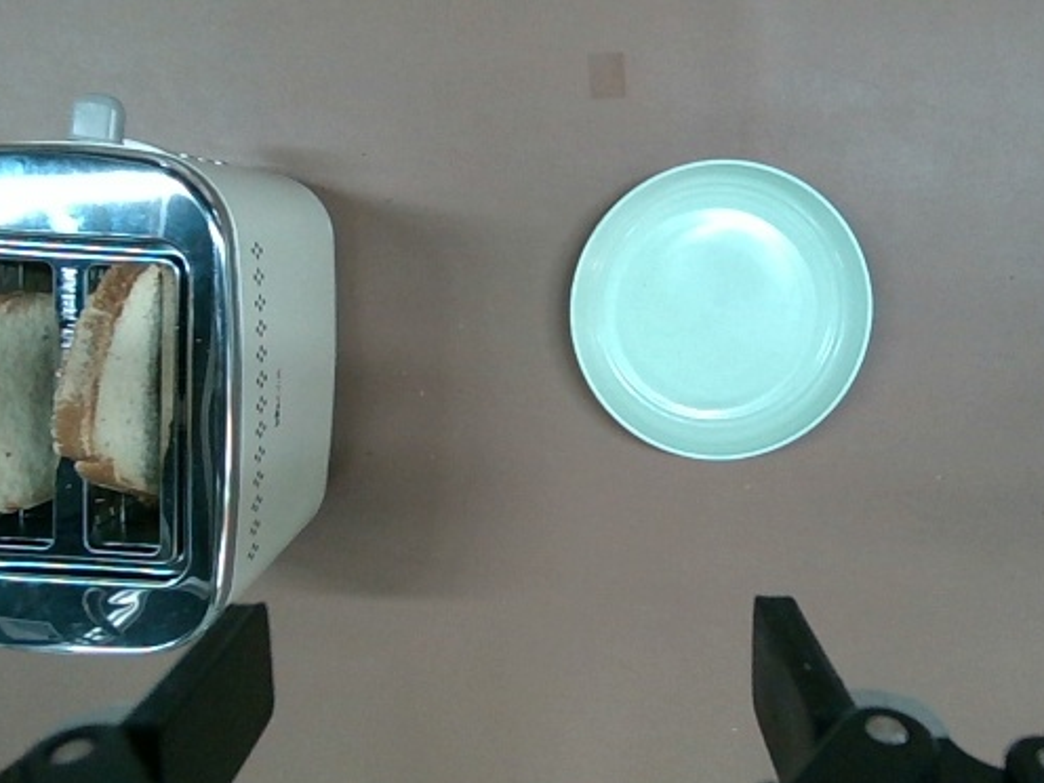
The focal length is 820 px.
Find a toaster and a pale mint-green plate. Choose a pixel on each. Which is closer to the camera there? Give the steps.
Toaster: pixel (95, 569), depth: about 39.5 cm
Pale mint-green plate: pixel (723, 280), depth: about 55.1 cm
Compare the depths: 39.5 < 55.1
Closer: toaster
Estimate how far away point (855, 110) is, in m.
0.548
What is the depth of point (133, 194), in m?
0.374
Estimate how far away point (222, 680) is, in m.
0.129
